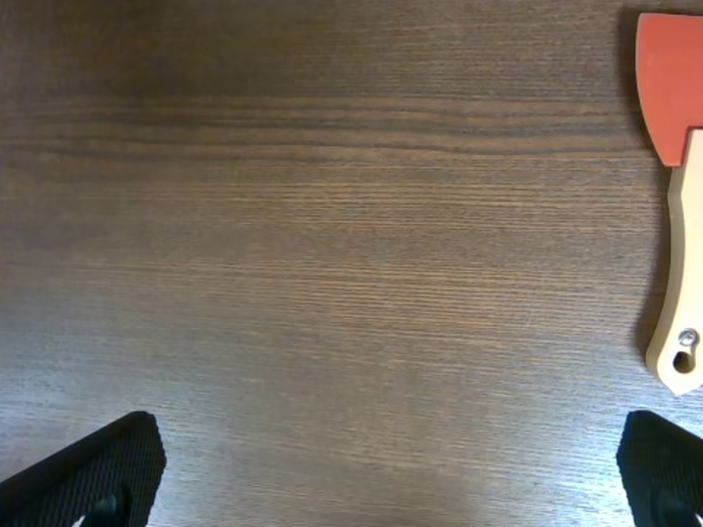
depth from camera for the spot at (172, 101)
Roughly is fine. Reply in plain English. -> Measured from the camera, the spot at (172, 101) is 30 centimetres away.
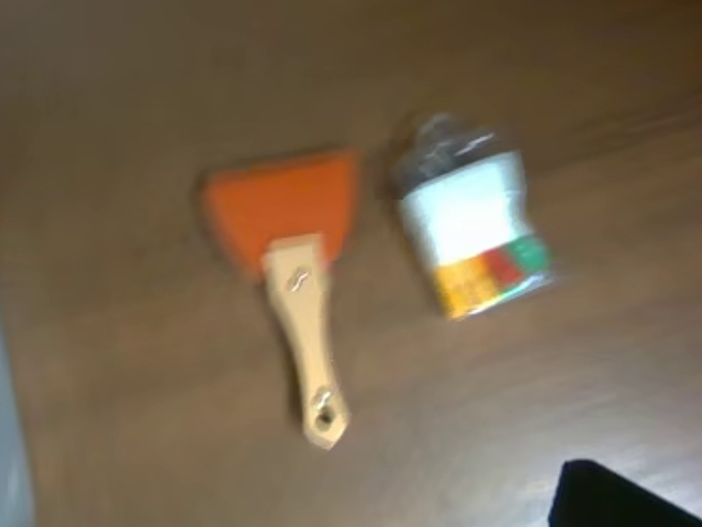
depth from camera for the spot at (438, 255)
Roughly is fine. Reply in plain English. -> Measured from the camera, the spot at (438, 255) is 40 centimetres away.
